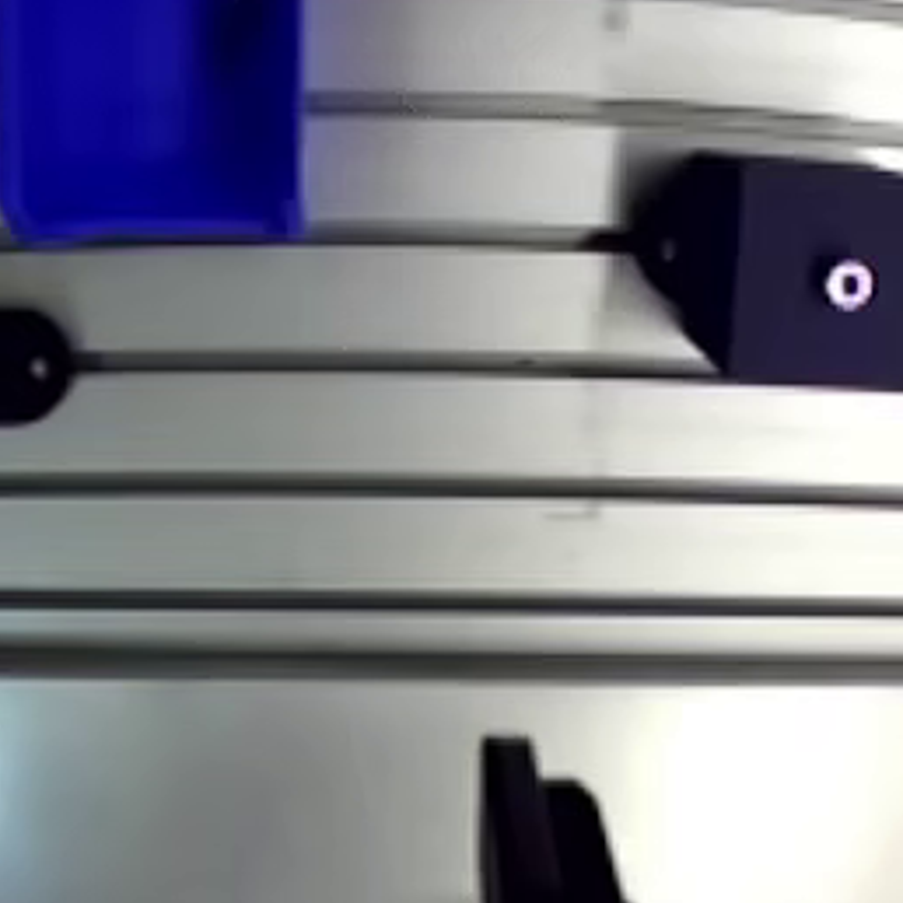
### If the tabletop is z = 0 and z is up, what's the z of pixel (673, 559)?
About 0.0 centimetres

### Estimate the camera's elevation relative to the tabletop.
About 51.1 centimetres

